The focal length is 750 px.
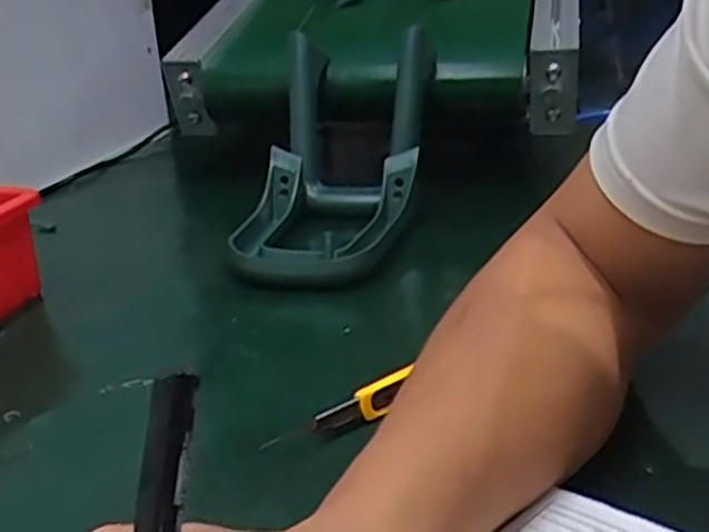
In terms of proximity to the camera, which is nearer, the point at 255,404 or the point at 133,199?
the point at 255,404

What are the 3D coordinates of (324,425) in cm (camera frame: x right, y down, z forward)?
(-1.4, 7.5, 35.2)

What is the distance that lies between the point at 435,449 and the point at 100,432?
195 mm

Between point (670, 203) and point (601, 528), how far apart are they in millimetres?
126

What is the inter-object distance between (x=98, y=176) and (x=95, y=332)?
0.406 meters

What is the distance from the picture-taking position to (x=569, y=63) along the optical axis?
0.635m

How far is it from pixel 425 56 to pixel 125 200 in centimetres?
35.1

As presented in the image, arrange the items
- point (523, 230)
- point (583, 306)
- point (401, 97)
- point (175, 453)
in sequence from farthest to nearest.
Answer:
point (401, 97)
point (523, 230)
point (583, 306)
point (175, 453)

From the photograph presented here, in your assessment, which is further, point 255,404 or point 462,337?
point 255,404

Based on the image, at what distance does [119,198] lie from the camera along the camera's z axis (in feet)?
2.611

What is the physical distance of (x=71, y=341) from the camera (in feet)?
1.509

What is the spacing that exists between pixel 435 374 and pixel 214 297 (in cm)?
25.8

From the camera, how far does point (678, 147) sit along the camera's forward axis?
0.284 metres

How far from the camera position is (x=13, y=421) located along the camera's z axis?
1.251 feet

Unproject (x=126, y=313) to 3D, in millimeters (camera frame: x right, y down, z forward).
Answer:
(-150, 31, 494)

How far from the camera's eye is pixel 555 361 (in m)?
0.300

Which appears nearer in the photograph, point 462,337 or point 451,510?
point 451,510

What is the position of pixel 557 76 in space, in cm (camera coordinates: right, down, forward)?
(17.2, -16.2, 64.2)

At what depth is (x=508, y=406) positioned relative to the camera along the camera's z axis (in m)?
0.279

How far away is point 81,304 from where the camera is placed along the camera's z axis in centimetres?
52.7

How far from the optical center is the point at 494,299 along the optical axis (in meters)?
0.322

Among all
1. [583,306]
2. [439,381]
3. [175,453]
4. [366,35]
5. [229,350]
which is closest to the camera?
[175,453]

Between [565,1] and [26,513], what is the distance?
62.8 centimetres
